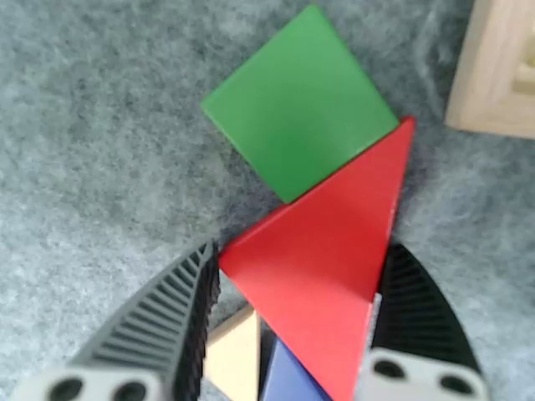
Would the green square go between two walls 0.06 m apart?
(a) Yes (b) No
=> (a) Yes
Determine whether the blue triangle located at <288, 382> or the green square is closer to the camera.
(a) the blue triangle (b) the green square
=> (b) the green square
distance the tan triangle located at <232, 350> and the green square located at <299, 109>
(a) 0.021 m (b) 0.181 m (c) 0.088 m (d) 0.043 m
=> (c) 0.088 m
